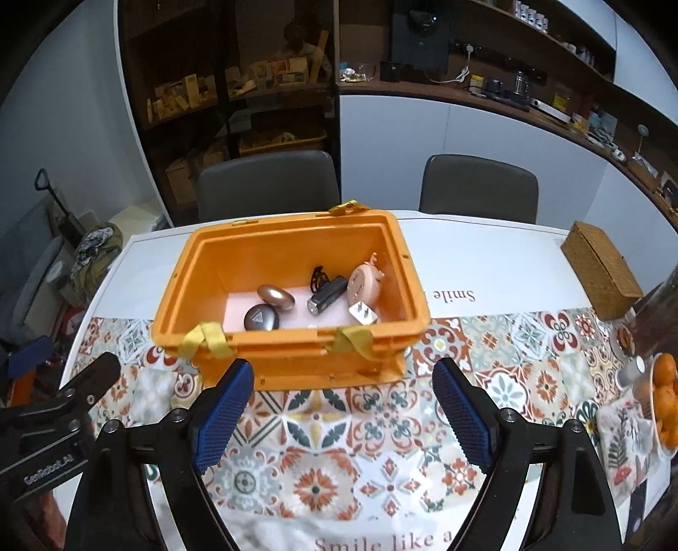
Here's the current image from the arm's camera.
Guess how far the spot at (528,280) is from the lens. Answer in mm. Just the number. 461
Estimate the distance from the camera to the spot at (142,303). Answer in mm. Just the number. 439
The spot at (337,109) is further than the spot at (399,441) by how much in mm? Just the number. 432
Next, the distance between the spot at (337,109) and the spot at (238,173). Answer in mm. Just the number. 422
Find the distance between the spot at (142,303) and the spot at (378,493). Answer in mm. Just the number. 557
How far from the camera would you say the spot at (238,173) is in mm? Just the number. 589
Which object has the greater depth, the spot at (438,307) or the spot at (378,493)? spot at (438,307)
